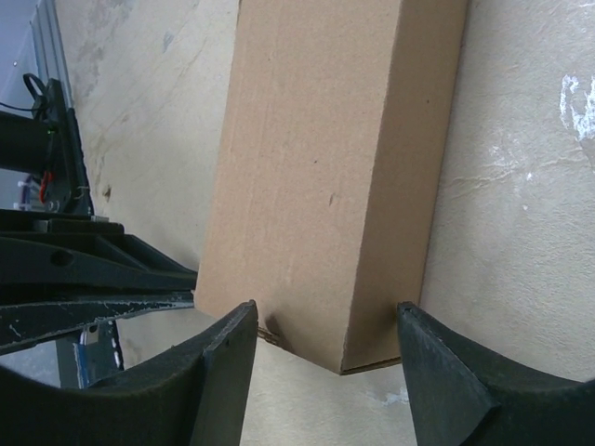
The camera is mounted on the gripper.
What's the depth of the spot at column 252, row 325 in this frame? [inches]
5.3
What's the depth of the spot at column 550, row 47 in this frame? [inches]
5.7
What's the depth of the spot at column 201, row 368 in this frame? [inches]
3.4
